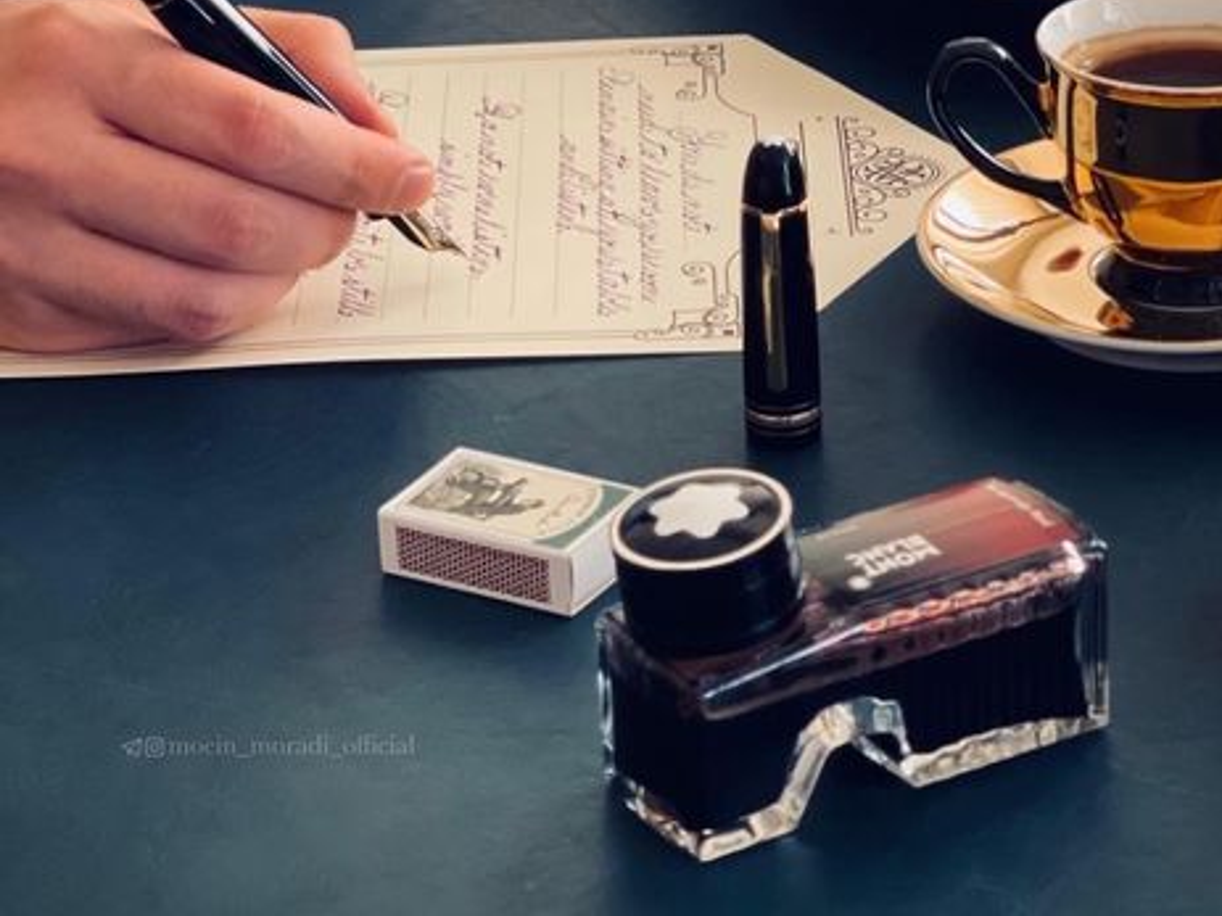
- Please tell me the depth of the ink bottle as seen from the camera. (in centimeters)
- ~80.1 centimetres
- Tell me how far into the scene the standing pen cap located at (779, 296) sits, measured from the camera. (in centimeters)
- ~90.6 centimetres
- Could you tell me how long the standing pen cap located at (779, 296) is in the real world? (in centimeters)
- ~6.4 centimetres
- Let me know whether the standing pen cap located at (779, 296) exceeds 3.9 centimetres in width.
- No
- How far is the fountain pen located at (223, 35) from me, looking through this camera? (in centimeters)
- ~98.0 centimetres
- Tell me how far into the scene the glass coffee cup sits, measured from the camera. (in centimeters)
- ~91.8 centimetres
